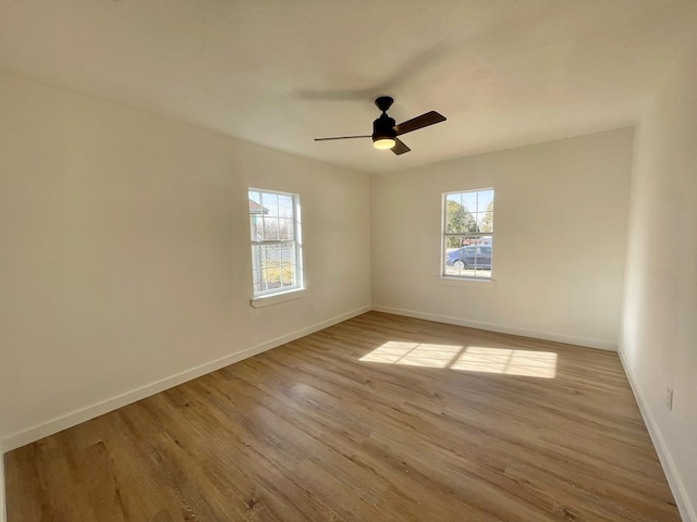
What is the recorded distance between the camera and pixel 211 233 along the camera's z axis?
9.96ft

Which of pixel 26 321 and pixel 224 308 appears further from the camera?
pixel 224 308

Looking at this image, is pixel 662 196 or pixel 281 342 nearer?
pixel 662 196

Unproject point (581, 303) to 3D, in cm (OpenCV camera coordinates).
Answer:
(281, 52, 353)

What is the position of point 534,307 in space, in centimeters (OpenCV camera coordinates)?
(244, 61, 383)

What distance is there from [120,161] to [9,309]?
1287 millimetres

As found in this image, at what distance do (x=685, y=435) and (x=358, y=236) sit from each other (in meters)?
4.13

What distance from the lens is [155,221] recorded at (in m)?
2.61

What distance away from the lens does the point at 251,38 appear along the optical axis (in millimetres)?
1618

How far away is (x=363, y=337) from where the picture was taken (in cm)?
402

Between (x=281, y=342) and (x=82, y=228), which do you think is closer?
(x=82, y=228)

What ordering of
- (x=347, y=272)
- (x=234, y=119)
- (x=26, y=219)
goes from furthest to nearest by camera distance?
(x=347, y=272) > (x=234, y=119) > (x=26, y=219)

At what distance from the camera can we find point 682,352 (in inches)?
60.9

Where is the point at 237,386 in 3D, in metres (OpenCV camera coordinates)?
(-1.04, 1.19, 2.76)

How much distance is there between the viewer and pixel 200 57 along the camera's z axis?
5.82 ft

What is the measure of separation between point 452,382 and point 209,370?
8.02 feet

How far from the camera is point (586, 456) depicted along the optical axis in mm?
1802

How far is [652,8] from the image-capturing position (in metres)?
1.45

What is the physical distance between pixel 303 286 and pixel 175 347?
5.62 feet

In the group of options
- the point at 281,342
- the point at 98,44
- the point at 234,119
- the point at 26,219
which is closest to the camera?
the point at 98,44

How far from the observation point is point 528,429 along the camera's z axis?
207 cm

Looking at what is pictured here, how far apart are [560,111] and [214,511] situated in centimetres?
390

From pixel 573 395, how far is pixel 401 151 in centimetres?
258
